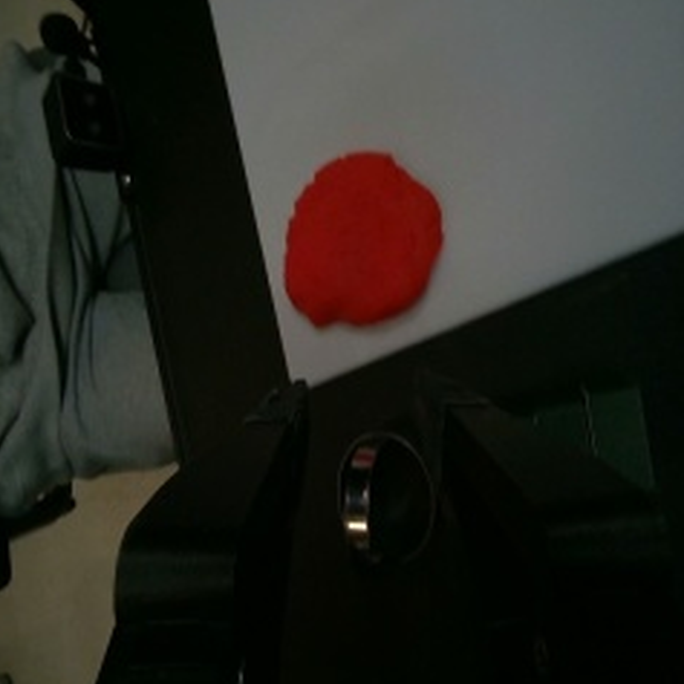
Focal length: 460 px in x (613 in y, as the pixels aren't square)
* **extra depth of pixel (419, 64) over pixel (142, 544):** 18.9 centimeters
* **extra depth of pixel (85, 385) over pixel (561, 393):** 34.0 centimeters
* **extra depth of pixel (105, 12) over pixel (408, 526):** 11.8 centimeters
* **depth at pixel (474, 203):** 24.9 centimeters
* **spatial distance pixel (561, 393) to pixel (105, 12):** 40.4 centimeters
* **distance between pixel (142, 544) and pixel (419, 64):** 25.0 centimeters
